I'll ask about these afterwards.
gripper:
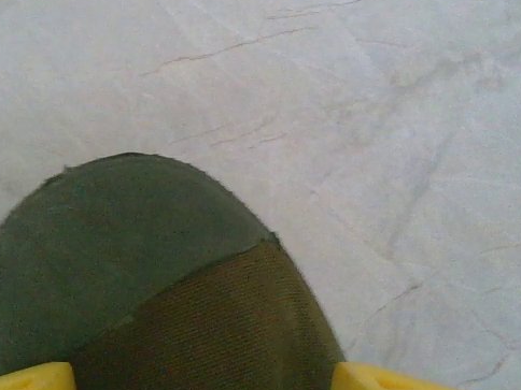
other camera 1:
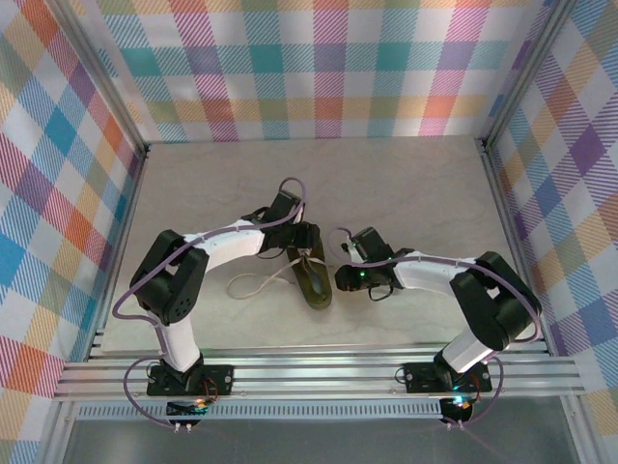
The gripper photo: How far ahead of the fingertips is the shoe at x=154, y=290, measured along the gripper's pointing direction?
1.0 centimeters
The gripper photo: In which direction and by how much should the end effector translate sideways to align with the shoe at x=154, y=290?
1.1 centimeters left
